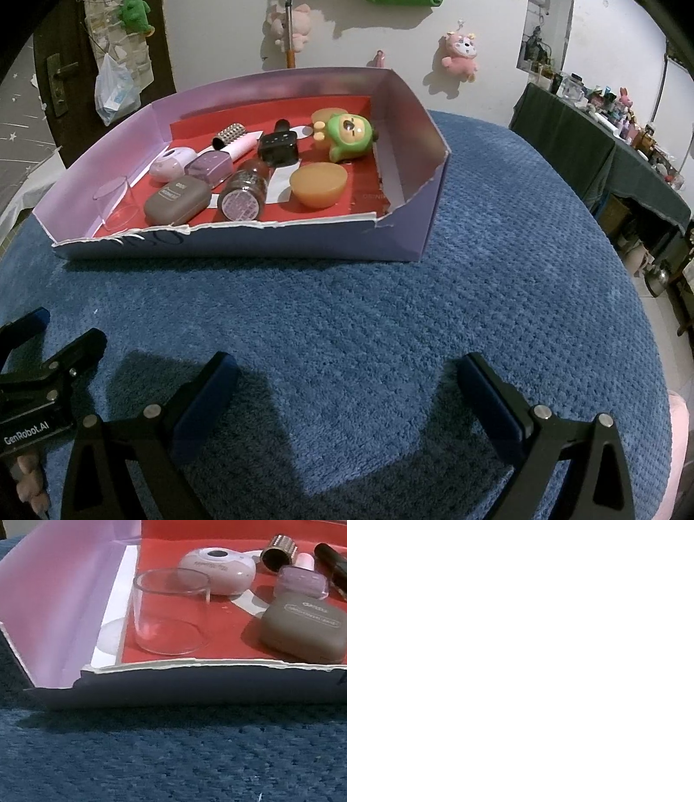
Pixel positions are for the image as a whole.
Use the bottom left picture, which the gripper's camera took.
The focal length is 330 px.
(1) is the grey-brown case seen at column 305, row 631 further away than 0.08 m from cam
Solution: yes
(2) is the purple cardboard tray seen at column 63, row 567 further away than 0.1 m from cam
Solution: yes
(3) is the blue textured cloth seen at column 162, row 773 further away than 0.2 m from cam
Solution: no
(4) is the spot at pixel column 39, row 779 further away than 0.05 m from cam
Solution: yes
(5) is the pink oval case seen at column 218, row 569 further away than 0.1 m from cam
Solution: yes
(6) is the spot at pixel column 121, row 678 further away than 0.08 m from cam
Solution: yes
